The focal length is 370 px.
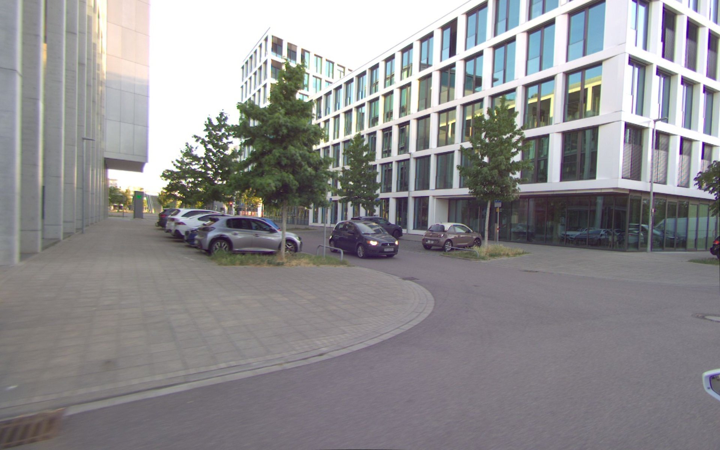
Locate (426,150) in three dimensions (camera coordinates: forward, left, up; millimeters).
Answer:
(31866, -5508, 6359)

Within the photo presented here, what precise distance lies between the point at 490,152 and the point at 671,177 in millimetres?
13055

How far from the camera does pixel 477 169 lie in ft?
58.1

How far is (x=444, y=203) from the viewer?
3216cm

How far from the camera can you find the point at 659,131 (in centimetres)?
2198

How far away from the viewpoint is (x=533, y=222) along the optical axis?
59.3m

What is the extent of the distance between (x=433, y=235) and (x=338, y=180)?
11.1 metres

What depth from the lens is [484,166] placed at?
17.2 m

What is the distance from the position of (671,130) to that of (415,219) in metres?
18.9

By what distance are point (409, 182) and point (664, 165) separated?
1801 centimetres

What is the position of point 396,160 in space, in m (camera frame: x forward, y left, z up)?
(36.15, -3.27, 6.31)

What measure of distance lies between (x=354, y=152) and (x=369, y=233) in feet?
45.6

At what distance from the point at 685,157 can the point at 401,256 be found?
21.3 meters

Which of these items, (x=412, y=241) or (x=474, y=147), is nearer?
(x=474, y=147)

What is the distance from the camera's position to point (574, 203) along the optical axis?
52.1m

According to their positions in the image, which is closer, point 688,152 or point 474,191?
point 474,191

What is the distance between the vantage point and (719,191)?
15.3 metres

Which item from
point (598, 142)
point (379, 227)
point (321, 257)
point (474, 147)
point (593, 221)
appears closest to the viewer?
point (321, 257)

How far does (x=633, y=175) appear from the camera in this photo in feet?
68.3

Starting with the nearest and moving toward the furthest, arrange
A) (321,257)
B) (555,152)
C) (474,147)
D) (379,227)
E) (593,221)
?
(321,257)
(379,227)
(474,147)
(555,152)
(593,221)

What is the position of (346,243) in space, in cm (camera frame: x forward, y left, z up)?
(1626, 71, -66)

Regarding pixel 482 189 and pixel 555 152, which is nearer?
pixel 482 189

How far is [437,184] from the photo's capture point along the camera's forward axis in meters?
31.2
